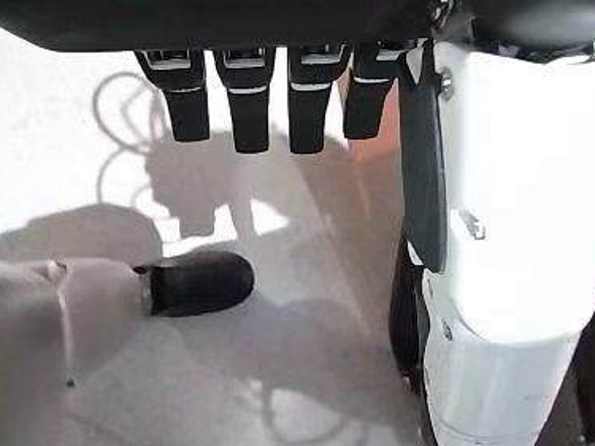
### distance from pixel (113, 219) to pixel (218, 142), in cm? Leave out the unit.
12.9

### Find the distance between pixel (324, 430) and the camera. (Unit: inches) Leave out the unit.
20.9

